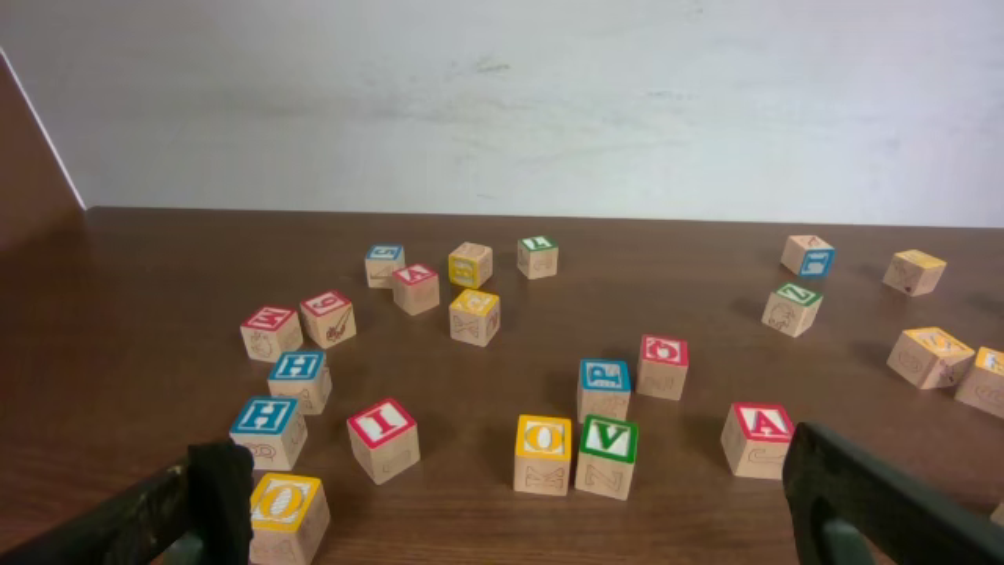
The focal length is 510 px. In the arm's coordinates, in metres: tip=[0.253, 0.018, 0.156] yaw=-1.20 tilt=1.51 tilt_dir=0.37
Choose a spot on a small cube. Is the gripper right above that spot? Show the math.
Small cube: pixel (929, 358)
Where the gripper would land: below the picture
Gap right in the picture ≈ 0.299 m
Gap up in the picture ≈ 0.214 m
Picture right, in the arm's axes = (cos(yaw), sin(yaw)) = (cos(-1.20), sin(-1.20)) = (0.362, -0.932)
Picture up, in the arm's axes = (-sin(yaw), cos(yaw)) = (0.932, 0.362)
Move = gap right × picture right + gap up × picture up = 0.299 × (0.362, -0.932) + 0.214 × (0.932, 0.362) = (0.308, -0.201) m
Target = tip + move = (0.253, 0.018) + (0.308, -0.201) = (0.561, -0.183) m
Length of the move = √(0.308² + (-0.201)²) = 0.368 m
Lined up (within 0.02 m)? 0.368 ≥ 0.02, so no
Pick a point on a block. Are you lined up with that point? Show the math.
Block: pixel (381, 426)
Where the gripper would land: below the picture
Gap right in the picture ≈ -0.066 m
Gap up in the picture ≈ 0.143 m
Picture right, in the arm's axes = (cos(yaw), sin(yaw)) = (cos(-1.20), sin(-1.20)) = (0.362, -0.932)
Picture up, in the arm's axes = (-sin(yaw), cos(yaw)) = (0.932, 0.362)
Move = gap right × picture right + gap up × picture up = -0.066 × (0.362, -0.932) + 0.143 × (0.932, 0.362) = (0.109, 0.113) m
Target = tip + move = (0.253, 0.018) + (0.109, 0.113) = (0.362, 0.131) m
Length of the move = √(0.109² + 0.113²) = 0.157 m
Lined up (within 0.02 m)? 0.157 ≥ 0.02, so no
